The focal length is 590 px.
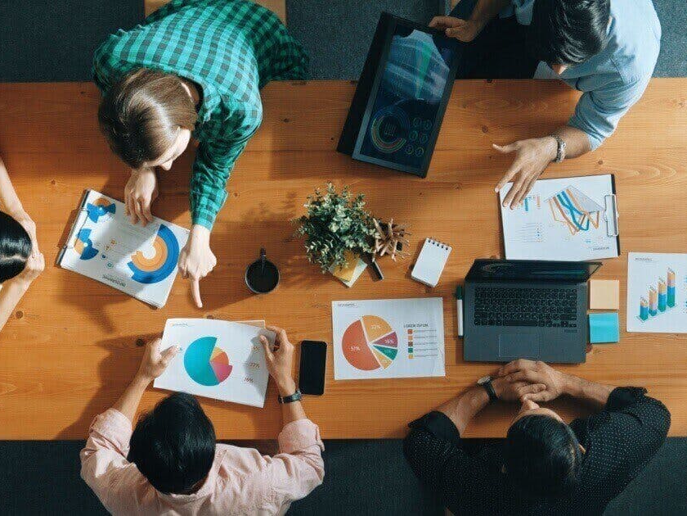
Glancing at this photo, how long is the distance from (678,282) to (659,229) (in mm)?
148

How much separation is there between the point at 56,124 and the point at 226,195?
487mm

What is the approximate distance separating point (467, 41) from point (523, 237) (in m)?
0.53

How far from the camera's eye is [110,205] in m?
1.56

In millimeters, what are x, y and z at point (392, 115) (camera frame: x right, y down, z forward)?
(129, -371, 1534)

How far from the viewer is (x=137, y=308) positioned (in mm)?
1559

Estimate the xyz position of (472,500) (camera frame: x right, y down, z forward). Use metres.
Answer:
(0.33, 0.63, 1.53)

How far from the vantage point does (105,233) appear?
1.56m

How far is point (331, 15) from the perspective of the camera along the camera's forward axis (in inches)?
88.0

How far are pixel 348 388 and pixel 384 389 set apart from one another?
0.09 meters

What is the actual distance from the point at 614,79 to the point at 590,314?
23.4 inches

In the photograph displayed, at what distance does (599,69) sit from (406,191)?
540 mm

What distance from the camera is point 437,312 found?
5.09 ft

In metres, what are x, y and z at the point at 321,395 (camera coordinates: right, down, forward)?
(-0.06, 0.36, 1.55)

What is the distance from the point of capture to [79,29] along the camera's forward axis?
2.25 meters

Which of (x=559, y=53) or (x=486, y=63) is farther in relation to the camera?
(x=486, y=63)

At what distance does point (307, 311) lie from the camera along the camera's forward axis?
61.3 inches

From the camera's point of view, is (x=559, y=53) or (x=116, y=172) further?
(x=116, y=172)

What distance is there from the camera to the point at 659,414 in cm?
151

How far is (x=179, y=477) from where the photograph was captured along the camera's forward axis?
1.33 metres

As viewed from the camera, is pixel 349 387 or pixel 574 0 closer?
pixel 574 0
